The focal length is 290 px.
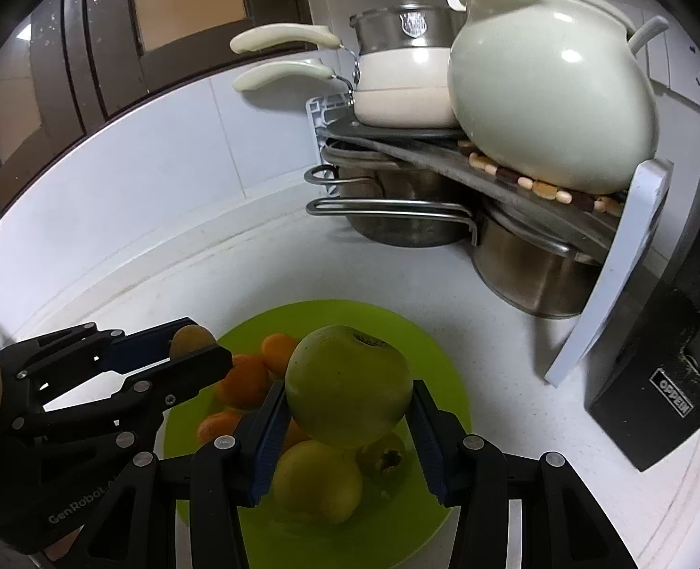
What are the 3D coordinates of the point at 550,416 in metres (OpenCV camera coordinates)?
(0.147, 0.093, 0.158)

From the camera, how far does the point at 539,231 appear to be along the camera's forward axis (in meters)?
0.181

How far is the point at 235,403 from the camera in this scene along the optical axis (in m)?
0.182

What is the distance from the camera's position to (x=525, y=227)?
189mm

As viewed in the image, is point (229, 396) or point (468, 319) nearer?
point (229, 396)

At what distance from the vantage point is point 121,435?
2.49 inches

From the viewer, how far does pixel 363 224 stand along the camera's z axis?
343 mm

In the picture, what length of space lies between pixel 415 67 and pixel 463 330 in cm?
24.6

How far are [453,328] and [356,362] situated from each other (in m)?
0.165

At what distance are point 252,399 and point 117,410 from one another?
122 mm

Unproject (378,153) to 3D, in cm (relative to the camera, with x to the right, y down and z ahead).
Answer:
(2.7, -12.6, 25.9)

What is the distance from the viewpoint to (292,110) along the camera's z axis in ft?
1.198

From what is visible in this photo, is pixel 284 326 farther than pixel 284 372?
Yes

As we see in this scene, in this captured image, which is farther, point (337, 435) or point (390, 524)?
point (390, 524)

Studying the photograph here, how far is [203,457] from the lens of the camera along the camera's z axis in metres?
0.063

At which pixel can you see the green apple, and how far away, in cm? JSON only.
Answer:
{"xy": [350, 386], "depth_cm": 9.2}

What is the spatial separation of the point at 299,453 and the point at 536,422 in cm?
16.3

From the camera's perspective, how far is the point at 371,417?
0.299 ft

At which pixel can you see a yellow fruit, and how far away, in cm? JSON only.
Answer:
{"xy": [315, 482], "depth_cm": 11.6}
